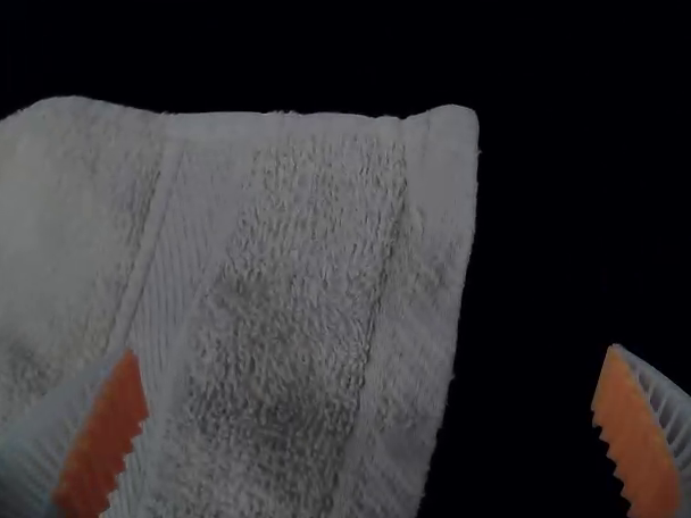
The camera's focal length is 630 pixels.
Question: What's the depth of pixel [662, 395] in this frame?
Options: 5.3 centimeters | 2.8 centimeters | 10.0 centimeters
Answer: 10.0 centimeters

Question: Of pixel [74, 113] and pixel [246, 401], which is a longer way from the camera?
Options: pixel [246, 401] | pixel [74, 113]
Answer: pixel [74, 113]

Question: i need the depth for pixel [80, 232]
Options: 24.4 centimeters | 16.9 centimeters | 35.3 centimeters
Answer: 16.9 centimeters

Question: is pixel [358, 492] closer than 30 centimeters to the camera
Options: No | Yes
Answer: Yes

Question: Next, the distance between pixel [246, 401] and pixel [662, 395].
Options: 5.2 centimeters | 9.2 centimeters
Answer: 9.2 centimeters

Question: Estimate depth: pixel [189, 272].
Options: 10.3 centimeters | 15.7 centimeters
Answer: 15.7 centimeters

